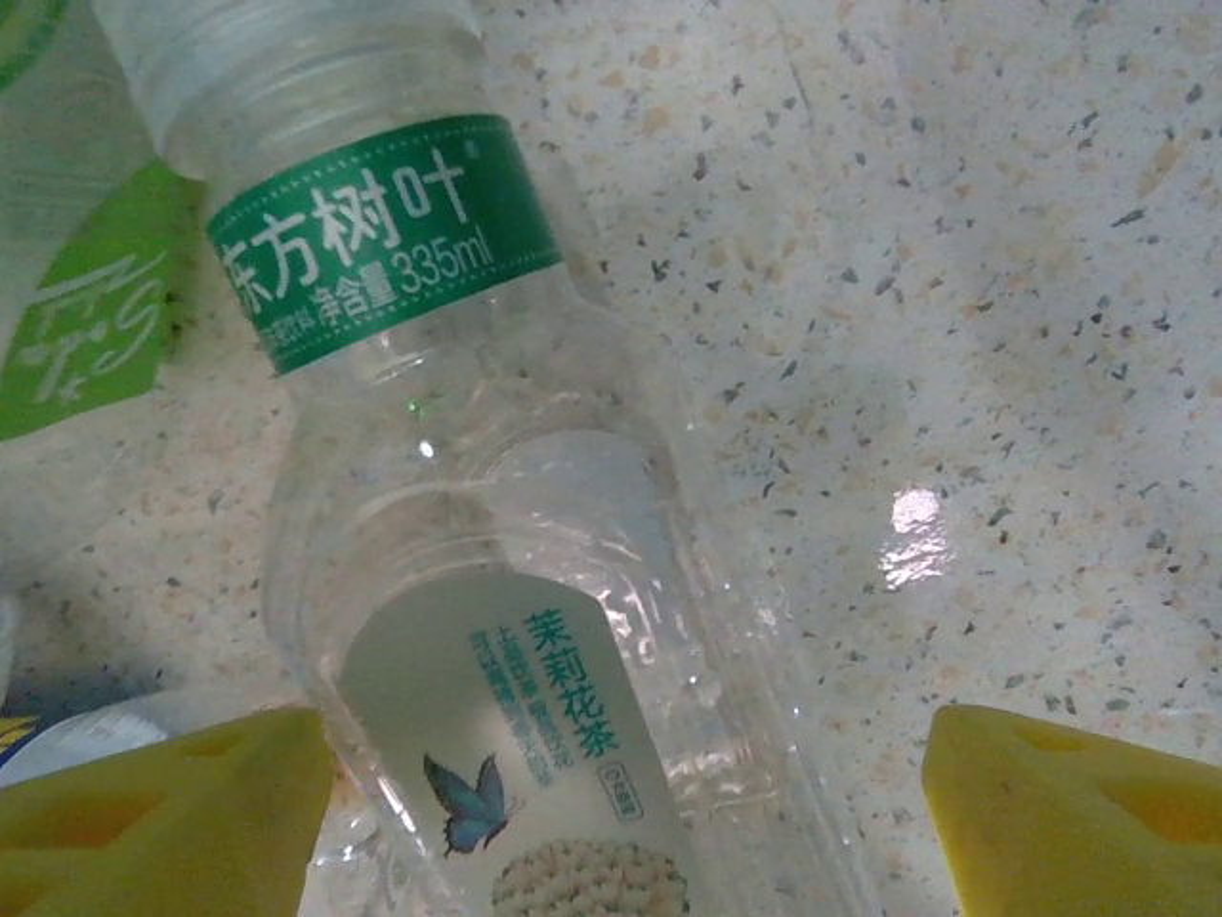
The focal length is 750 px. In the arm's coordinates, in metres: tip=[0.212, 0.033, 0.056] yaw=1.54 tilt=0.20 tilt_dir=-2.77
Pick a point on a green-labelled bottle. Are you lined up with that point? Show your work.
Green-labelled bottle: pixel (77, 287)
Spot straight below the gripper: (625, 743)
Offset right in the picture: about -0.076 m
Offset up in the picture: about 0.056 m
Picture right, in the arm's axes = (cos(yaw), sin(yaw)) = (cos(1.54), sin(1.54)) = (0.031, 1.000)
Picture up, in the arm's axes = (-sin(yaw), cos(yaw)) = (-1.000, 0.031)
Move = offset right * picture right + offset up * picture up = -0.076 * (0.031, 1.000) + 0.056 * (-1.000, 0.031) = (-0.058, -0.074) m
Goal = tip + move = (0.212, 0.033) + (-0.058, -0.074) = (0.154, -0.041) m
Length of the move = sqrt((-0.058)^2 + (-0.074)^2) = 0.094 m
Lined up (within 0.02 m)? 0.094 >= 0.02, so no
